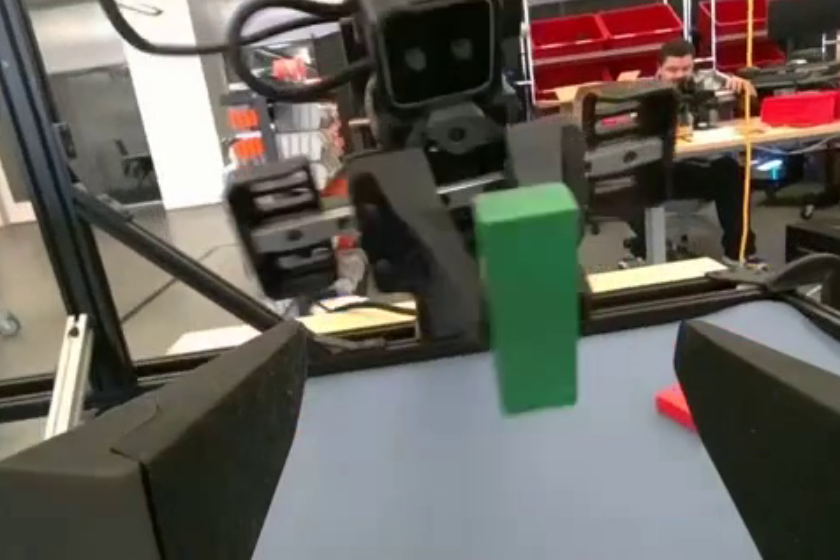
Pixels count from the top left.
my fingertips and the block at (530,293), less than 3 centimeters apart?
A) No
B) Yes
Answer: A
